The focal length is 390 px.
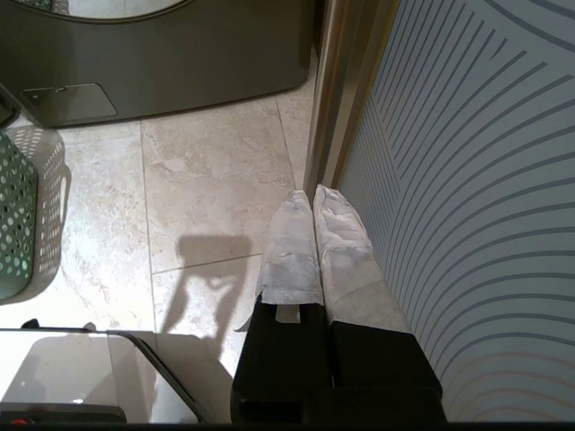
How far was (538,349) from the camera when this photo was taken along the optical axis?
22.3 cm

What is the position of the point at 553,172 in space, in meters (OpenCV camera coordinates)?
(0.132, -0.022, 0.195)

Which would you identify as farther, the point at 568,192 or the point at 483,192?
the point at 483,192

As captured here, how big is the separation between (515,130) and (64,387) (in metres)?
0.57

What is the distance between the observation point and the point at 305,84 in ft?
3.23

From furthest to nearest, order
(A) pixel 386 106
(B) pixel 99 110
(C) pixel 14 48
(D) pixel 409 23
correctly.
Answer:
(B) pixel 99 110
(C) pixel 14 48
(A) pixel 386 106
(D) pixel 409 23

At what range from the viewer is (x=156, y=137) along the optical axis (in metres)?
0.92

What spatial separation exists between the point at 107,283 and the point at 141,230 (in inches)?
5.08

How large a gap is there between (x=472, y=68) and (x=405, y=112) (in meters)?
0.11

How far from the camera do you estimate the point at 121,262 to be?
0.81 metres

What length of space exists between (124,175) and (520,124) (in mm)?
840

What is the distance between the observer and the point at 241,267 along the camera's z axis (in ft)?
2.67

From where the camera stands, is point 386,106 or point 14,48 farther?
point 14,48

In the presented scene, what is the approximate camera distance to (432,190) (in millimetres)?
328

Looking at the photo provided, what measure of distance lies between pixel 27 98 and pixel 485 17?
89.9 cm

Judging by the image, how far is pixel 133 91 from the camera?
0.83 metres

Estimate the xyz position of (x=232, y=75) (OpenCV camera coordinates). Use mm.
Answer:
(-124, -311, 858)

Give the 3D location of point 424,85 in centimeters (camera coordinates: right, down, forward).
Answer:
(10.9, -10.4, 31.3)

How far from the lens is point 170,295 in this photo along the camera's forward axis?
2.586 feet

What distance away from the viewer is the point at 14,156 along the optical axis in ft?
2.55

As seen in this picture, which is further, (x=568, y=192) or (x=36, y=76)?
(x=36, y=76)

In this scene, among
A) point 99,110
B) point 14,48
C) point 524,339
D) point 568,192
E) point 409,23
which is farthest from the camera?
point 99,110

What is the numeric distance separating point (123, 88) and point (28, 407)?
620 mm
